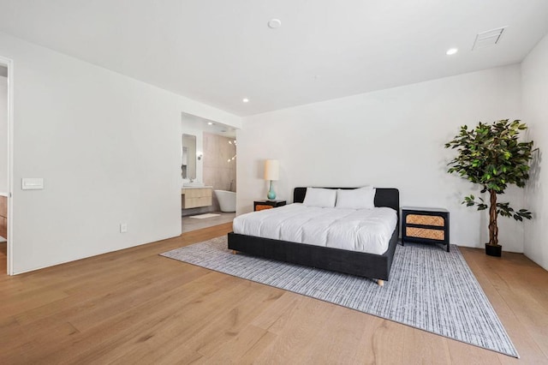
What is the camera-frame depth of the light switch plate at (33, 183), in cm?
266.7
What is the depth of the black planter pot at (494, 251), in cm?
310.2
